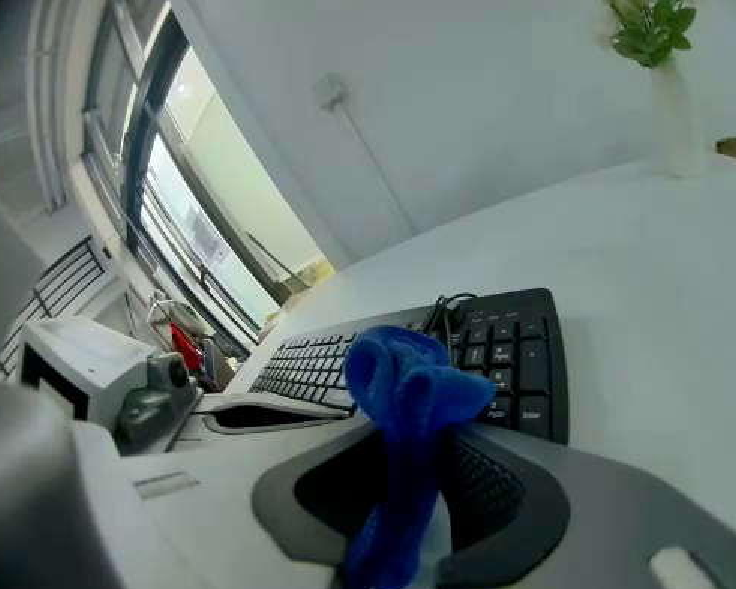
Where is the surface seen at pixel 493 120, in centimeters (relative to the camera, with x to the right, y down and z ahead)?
(29.4, -45.0, 43.7)

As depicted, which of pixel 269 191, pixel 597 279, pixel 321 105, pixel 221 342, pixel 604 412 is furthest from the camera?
pixel 221 342

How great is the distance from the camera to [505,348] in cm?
12.5

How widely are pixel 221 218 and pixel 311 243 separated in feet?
2.439

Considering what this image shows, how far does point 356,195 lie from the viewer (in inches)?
28.73

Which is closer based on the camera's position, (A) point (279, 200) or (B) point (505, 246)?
(B) point (505, 246)

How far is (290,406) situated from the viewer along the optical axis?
0.142 metres

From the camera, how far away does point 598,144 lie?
1.080 feet

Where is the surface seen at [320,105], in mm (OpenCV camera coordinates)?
(-168, -563, 585)

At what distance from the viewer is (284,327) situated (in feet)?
2.025

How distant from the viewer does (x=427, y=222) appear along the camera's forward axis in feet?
2.251

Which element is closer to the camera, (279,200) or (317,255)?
(279,200)

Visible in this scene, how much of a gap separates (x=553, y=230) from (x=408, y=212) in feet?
1.667

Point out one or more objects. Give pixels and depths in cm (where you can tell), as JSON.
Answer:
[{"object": "black keyboard", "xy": [510, 346], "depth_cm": 12.4}, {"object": "blue cloth", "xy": [403, 391], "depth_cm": 8.8}, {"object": "green plant", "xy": [654, 17]}]

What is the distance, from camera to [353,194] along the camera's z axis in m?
0.731

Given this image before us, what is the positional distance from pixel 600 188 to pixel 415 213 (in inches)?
19.97

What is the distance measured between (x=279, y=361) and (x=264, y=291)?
5.156ft

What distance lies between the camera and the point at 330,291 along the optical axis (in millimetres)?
628
